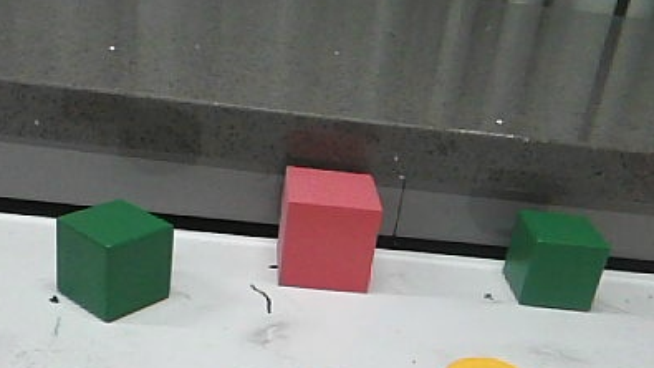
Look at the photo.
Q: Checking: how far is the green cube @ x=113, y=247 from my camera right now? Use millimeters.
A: 447 mm
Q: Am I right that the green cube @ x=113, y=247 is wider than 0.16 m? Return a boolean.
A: false
